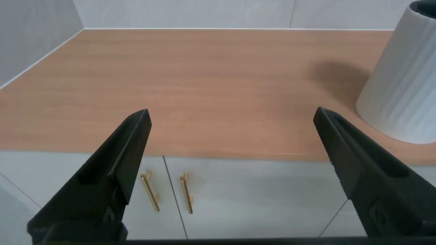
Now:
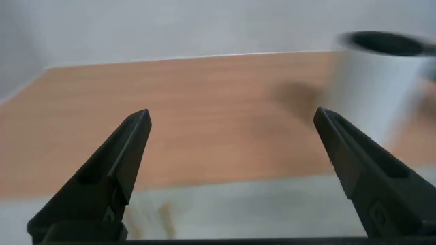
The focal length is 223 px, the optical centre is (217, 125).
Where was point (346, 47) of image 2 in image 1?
[412, 17]
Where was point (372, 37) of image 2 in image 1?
out of view
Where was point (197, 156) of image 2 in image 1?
[222, 128]
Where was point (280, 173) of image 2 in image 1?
[310, 156]
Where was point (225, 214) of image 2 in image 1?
[244, 192]
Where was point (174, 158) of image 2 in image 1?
[198, 127]
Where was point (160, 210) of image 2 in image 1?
[180, 179]
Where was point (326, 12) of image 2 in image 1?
out of view
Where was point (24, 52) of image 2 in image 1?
[62, 12]
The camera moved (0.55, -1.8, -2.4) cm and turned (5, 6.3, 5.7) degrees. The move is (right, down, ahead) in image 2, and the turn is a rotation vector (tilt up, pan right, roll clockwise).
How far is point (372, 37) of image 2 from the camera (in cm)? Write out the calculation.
In image 1: out of view, so can't triangulate
Estimated depth ≈ 43.2 cm
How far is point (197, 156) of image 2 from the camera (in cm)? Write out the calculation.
In image 1: (222, 128)
Lens distortion: small
Without the rotation = (222, 128) rotated by (-5, -6.3, -5.7) degrees = (199, 148)
Parallax in y = 148 - 156 = -8 px, too small to triangulate
Estimated depth ≈ 45.0 cm
